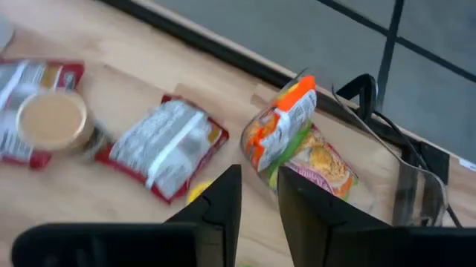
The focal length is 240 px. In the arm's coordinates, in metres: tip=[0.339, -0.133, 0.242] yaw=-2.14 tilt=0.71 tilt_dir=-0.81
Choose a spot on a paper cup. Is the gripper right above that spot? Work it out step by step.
Paper cup: at (51, 118)
Where the gripper would land: (210, 203)
Error right in the image ≈ -0.167 m
Error up in the image ≈ 0.071 m
Image right, in the arm's axes = (cos(yaw), sin(yaw)) = (cos(-2.14), sin(-2.14)) = (-0.539, -0.842)
Image up, in the arm's axes = (-sin(yaw), cos(yaw)) = (0.842, -0.539)
Move = error right * image right + error up * image up = -0.167 * (-0.539, -0.842) + 0.071 * (0.842, -0.539) = (0.150, 0.102) m
Goal = tip + move = (0.339, -0.133) + (0.150, 0.102) = (0.489, -0.031) m
Distance to move = sqrt(0.150^2 + 0.102^2) = 0.181 m
Lined up (within 0.02 m)? 0.181 >= 0.02, so no
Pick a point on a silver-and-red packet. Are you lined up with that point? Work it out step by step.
Silver-and-red packet: at (165, 145)
Where the gripper would land: (210, 203)
Error right in the image ≈ -0.064 m
Error up in the image ≈ 0.066 m
Image right, in the arm's axes = (cos(yaw), sin(yaw)) = (cos(-2.14), sin(-2.14)) = (-0.539, -0.842)
Image up, in the arm's axes = (-sin(yaw), cos(yaw)) = (0.842, -0.539)
Move = error right * image right + error up * image up = -0.064 * (-0.539, -0.842) + 0.066 * (0.842, -0.539) = (0.090, 0.018) m
Goal = tip + move = (0.339, -0.133) + (0.090, 0.018) = (0.429, -0.115) m
Distance to move = sqrt(0.090^2 + 0.018^2) = 0.092 m
Lined up (within 0.02 m)? 0.092 >= 0.02, so no
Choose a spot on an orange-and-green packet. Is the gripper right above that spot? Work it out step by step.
Orange-and-green packet: at (282, 133)
Where the gripper would land: (210, 203)
Error right in the image ≈ 0.070 m
Error up in the image ≈ 0.073 m
Image right, in the arm's axes = (cos(yaw), sin(yaw)) = (cos(-2.14), sin(-2.14)) = (-0.539, -0.842)
Image up, in the arm's axes = (-sin(yaw), cos(yaw)) = (0.842, -0.539)
Move = error right * image right + error up * image up = 0.070 * (-0.539, -0.842) + 0.073 * (0.842, -0.539) = (0.024, -0.098) m
Goal = tip + move = (0.339, -0.133) + (0.024, -0.098) = (0.363, -0.231) m
Distance to move = sqrt(0.024^2 + (-0.098)^2) = 0.101 m
Lined up (within 0.02 m)? 0.101 >= 0.02, so no
